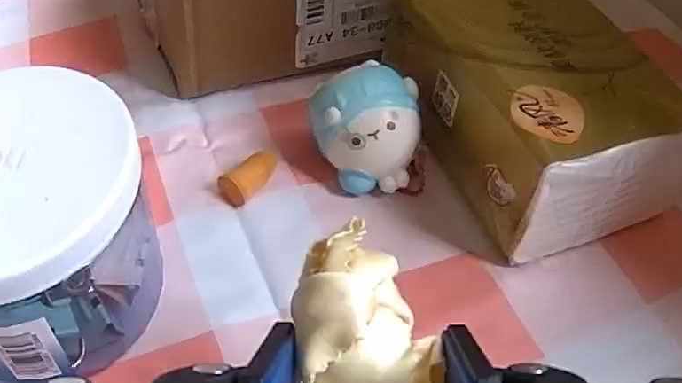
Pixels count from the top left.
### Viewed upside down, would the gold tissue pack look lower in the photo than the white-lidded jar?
Yes.

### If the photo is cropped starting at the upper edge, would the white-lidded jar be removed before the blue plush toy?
No.

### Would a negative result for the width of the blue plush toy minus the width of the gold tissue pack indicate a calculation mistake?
No.

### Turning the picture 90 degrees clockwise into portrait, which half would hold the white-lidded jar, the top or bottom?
Top.

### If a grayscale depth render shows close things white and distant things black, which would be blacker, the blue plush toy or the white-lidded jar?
The blue plush toy.

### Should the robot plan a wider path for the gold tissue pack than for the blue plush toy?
Yes.

